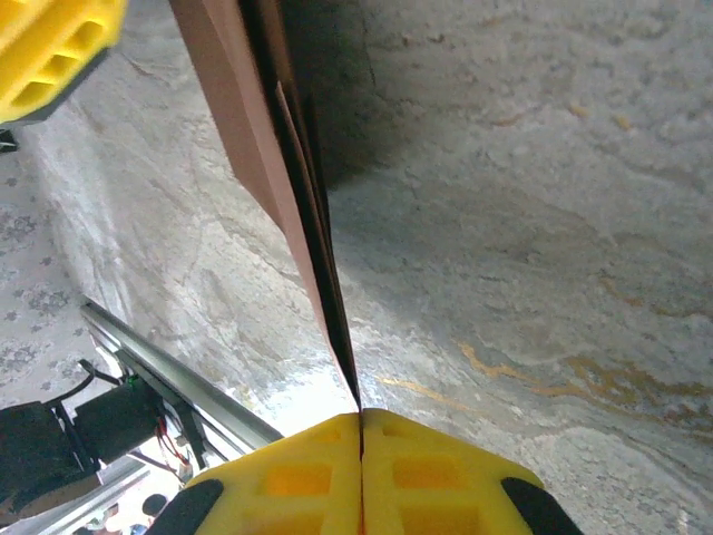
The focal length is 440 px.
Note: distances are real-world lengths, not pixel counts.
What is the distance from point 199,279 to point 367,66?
162 mm

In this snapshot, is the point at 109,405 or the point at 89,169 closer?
the point at 89,169

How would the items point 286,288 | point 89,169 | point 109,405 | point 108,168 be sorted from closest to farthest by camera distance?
point 286,288 < point 108,168 < point 89,169 < point 109,405

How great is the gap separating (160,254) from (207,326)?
2.16 inches

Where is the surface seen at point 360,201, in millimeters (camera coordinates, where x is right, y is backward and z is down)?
(1, -115, -18)

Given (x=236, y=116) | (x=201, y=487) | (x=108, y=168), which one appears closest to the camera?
(x=201, y=487)

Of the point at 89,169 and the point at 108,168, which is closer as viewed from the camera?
the point at 108,168

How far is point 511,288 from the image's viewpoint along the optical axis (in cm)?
9.1

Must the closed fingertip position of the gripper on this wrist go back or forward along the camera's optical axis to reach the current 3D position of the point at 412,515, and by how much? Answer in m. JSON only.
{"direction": "back", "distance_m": 0.035}

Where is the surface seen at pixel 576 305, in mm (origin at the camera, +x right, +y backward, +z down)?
(41, -82, 7)

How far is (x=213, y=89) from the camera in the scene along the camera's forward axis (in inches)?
5.65

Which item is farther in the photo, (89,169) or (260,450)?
(89,169)

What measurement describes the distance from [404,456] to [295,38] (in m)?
0.10

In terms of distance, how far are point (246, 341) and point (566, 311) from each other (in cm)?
16.1

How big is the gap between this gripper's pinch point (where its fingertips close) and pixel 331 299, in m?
0.03

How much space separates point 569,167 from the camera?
0.07 m

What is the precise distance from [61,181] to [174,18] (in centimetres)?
32.7

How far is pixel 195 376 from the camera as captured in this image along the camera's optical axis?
315 mm

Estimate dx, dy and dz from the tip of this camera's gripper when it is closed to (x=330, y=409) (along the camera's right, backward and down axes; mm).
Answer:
(-12, -79, 21)

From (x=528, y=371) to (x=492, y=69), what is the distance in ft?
0.21

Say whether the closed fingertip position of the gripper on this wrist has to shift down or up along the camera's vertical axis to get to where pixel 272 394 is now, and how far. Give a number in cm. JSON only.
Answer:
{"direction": "down", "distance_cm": 2.6}

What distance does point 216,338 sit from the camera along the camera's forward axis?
24.1 cm

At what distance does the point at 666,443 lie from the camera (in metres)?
0.08

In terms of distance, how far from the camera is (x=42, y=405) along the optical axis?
0.38 meters

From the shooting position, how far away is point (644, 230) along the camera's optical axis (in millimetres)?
69

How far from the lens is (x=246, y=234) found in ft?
0.56

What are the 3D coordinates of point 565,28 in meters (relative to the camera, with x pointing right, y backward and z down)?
(0.032, -0.067, -0.037)
